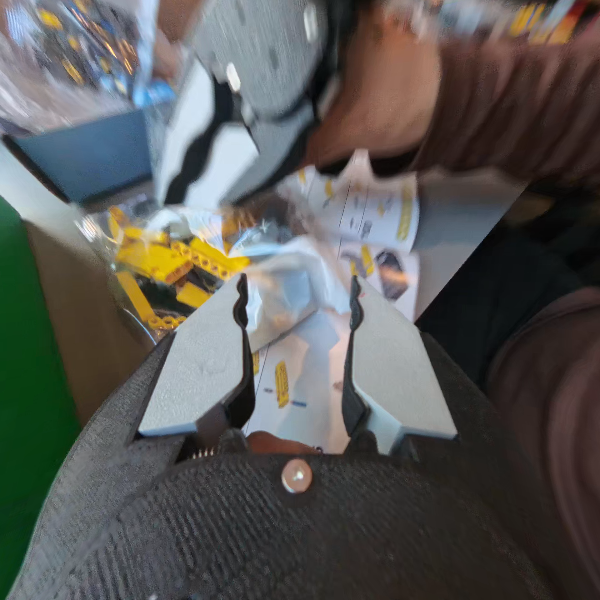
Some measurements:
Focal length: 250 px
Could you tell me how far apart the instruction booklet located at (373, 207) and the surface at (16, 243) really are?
About 28.1 centimeters
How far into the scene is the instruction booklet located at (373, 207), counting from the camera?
About 23.8 centimeters
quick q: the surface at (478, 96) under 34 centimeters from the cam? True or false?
True
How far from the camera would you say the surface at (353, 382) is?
About 7.3 centimeters
